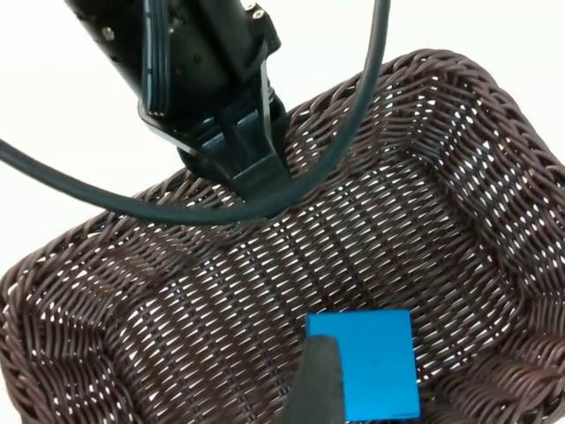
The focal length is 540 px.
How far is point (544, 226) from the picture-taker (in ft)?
1.112

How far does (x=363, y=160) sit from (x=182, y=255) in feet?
0.518

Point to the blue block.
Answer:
(371, 362)

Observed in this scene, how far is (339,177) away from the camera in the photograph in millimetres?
431

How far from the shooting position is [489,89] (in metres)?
0.346

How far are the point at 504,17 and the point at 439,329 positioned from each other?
14.55 inches

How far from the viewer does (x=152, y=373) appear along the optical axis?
1.243 ft

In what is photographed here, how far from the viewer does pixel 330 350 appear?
10.7 cm

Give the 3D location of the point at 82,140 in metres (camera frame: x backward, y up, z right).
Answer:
(-0.524, 0.084, -0.192)

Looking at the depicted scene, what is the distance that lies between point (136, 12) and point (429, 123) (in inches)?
9.70

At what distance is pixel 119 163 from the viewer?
51.4 cm

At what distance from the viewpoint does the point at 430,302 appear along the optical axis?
396mm

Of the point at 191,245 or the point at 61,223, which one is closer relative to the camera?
the point at 191,245

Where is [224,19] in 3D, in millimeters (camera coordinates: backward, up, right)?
(-226, 87, -24)

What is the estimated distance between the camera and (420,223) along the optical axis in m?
0.424

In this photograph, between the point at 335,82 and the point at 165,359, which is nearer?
the point at 165,359

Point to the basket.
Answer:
(494,177)

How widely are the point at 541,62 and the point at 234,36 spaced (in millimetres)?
433

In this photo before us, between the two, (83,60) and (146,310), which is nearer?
(146,310)
